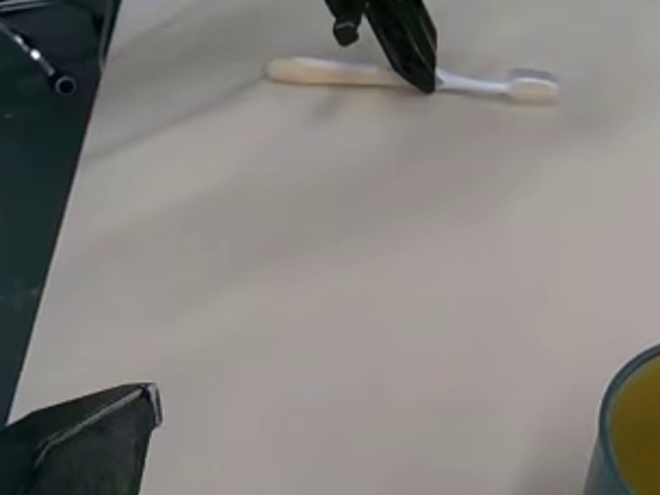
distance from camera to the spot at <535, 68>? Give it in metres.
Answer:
0.56 m.
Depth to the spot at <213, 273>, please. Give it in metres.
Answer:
0.41 m.
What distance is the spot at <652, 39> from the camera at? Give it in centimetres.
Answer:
59 cm.
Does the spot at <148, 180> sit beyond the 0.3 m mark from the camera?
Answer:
Yes.
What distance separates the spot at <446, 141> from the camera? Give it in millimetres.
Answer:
494 mm.
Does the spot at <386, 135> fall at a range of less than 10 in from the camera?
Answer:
No.
